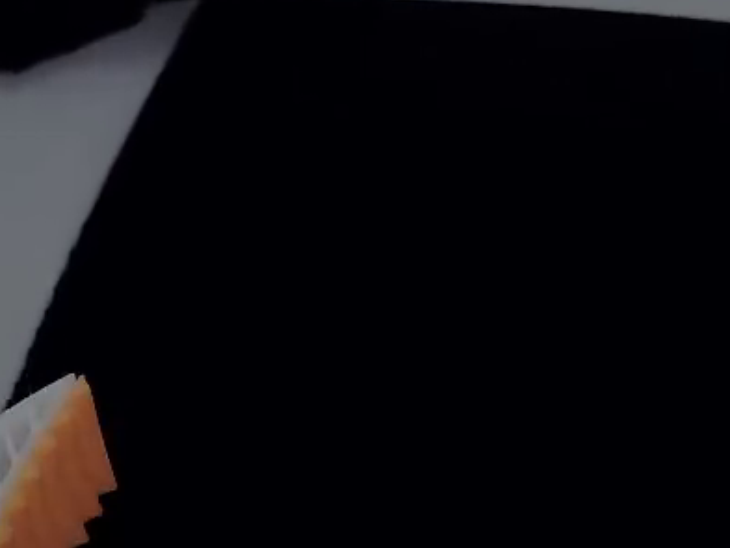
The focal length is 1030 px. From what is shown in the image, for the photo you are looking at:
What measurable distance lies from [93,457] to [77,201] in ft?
1.693

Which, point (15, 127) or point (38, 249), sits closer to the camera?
point (38, 249)

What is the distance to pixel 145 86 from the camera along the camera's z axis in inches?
28.03

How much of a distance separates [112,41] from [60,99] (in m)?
0.089

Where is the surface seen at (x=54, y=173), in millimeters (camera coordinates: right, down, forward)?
(-207, -63, 636)

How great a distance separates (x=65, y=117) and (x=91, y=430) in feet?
1.982

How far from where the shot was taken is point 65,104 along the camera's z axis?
69.8 centimetres

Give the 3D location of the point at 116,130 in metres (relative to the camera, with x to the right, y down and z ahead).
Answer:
(-0.172, -0.095, 0.670)

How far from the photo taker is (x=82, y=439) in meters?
0.121

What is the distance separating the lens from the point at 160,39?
2.515ft

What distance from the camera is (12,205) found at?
612 mm

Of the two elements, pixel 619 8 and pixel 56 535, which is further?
pixel 619 8

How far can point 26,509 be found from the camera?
4.10 inches

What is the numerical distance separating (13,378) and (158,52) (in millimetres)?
334

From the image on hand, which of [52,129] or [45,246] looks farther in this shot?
[52,129]

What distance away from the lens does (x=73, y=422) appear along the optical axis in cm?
11.8

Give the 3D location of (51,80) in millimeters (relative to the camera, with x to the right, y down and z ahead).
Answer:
(-243, -143, 726)

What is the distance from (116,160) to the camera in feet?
2.048

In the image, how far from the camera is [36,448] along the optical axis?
111 mm

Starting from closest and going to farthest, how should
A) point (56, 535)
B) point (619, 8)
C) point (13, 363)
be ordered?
point (56, 535), point (13, 363), point (619, 8)

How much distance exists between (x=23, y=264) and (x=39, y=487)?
491 mm

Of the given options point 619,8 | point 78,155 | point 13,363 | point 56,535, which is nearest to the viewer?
point 56,535

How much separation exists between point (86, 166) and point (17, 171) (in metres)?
0.051
